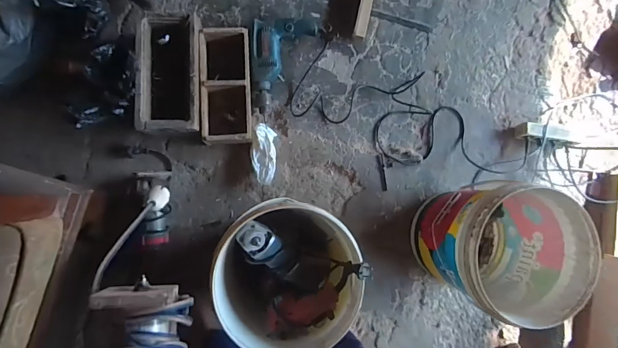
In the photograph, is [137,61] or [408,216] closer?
[137,61]

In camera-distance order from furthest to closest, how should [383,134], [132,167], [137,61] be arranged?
[383,134], [132,167], [137,61]

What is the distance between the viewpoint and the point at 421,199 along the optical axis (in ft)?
3.921

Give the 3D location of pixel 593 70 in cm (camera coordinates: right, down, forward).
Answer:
(91.5, -33.2, 128.2)

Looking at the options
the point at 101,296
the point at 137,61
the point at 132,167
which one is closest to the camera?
the point at 101,296

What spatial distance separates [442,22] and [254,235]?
2.878 feet

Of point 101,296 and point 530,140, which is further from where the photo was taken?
point 530,140

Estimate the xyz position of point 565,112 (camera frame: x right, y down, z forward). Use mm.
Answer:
(815, -194, 1269)

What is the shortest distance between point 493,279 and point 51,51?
1361mm

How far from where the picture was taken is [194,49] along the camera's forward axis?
1.019 m

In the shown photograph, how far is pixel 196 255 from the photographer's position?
1.117 m

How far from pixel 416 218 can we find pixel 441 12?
0.629 m

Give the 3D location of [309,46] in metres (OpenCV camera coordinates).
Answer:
(0.001, -0.376, 1.182)

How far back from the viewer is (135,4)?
111.9 centimetres

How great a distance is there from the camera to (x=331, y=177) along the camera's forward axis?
1185mm

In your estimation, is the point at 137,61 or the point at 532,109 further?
the point at 532,109

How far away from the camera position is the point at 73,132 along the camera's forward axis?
109.5 centimetres

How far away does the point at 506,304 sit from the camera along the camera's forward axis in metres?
1.068

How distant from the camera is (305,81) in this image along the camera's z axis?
3.866ft

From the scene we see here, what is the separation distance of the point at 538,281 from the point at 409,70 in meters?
0.676

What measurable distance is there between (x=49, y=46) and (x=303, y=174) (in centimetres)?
74.3

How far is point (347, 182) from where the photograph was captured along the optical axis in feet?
3.901

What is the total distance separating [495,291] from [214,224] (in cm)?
80.5
